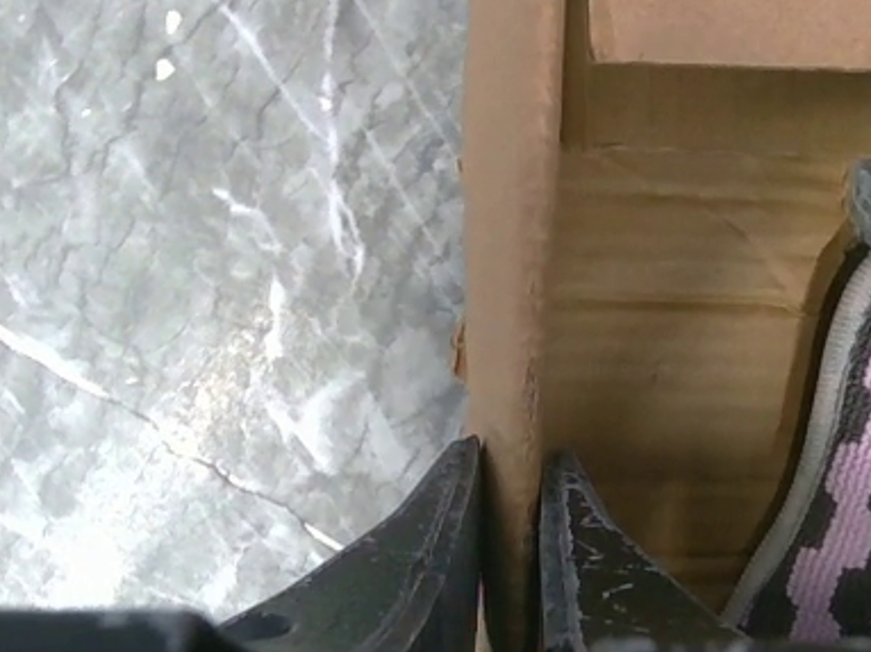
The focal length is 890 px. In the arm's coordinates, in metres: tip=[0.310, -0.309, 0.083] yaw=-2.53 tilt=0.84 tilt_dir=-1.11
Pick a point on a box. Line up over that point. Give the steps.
Box: pixel (719, 17)
Spot straight below the gripper: (521, 468)
Gap right in the picture ≈ 0.022 m
Gap up in the picture ≈ 0.064 m
Picture right, in the arm's axes = (cos(yaw), sin(yaw)) = (cos(-2.53), sin(-2.53)) = (-0.819, -0.574)
Picture up, in the arm's axes = (-sin(yaw), cos(yaw)) = (0.574, -0.819)
Move = gap right · picture right + gap up · picture up = 0.022 · (-0.819, -0.574) + 0.064 · (0.574, -0.819) = (0.019, -0.065) m
New position = tip + move = (0.310, -0.309) + (0.019, -0.065) = (0.329, -0.374) m
Length of the move = √(0.019² + (-0.065)²) = 0.068 m
Lined up before moving (within 0.02 m)? 0.068 ≥ 0.02, so no
